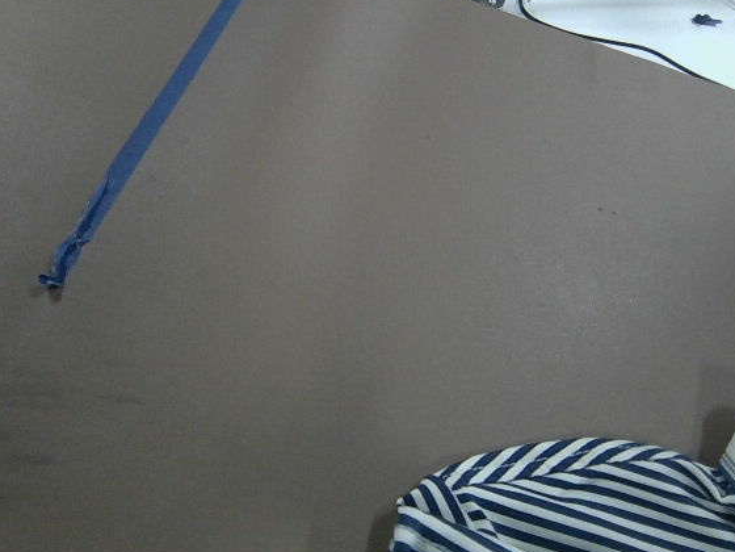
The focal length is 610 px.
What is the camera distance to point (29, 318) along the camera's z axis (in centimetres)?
22.1

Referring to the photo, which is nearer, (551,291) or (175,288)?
(175,288)

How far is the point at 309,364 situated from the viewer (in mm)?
232

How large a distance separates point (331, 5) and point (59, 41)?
141mm

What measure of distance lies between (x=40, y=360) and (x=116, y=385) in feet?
0.09

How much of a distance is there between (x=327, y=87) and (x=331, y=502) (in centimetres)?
19.7

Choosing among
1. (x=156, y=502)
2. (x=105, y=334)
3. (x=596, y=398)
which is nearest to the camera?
(x=156, y=502)

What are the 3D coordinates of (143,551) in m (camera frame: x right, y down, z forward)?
(-0.070, 0.087, 0.192)

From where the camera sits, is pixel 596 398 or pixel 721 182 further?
pixel 721 182

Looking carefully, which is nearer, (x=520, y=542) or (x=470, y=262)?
(x=520, y=542)

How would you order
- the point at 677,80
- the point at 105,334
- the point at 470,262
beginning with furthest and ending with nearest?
the point at 677,80 → the point at 470,262 → the point at 105,334

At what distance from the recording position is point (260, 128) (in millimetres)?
284

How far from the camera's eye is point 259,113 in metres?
0.29

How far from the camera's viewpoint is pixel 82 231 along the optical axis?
241 mm

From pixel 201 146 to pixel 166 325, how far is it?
3.48 inches

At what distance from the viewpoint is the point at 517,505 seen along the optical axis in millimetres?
214

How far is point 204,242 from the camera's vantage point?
249 millimetres

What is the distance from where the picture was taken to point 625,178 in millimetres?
312

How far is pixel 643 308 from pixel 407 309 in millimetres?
109

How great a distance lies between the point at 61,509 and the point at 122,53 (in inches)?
8.18

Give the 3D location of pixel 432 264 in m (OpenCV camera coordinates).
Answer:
(0.028, -0.005, 0.265)

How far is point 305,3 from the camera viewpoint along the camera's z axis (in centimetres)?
33.3

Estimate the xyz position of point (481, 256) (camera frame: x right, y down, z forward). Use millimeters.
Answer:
(50, -8, 272)
